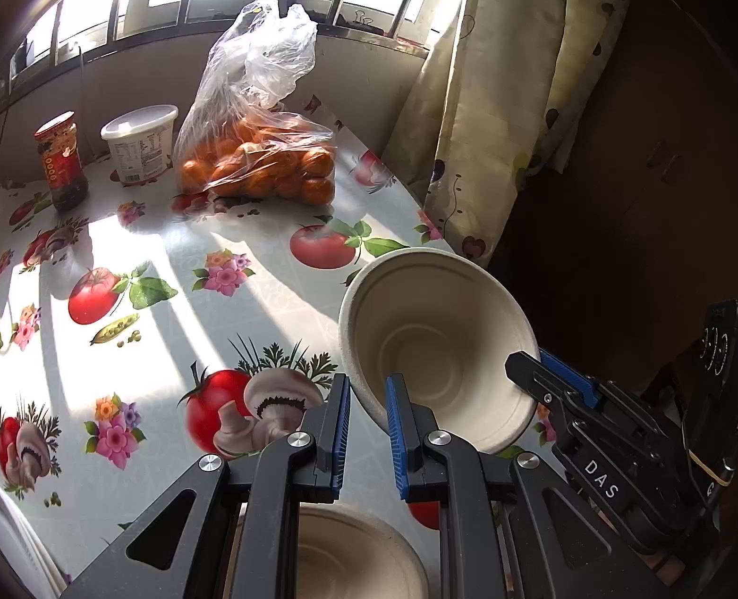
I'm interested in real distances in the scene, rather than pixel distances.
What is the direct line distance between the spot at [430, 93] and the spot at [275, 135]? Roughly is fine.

Approximately 38 centimetres.

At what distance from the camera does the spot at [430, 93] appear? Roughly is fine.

About 48 centimetres from the camera.

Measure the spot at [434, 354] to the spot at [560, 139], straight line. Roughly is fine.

Approximately 82 centimetres.

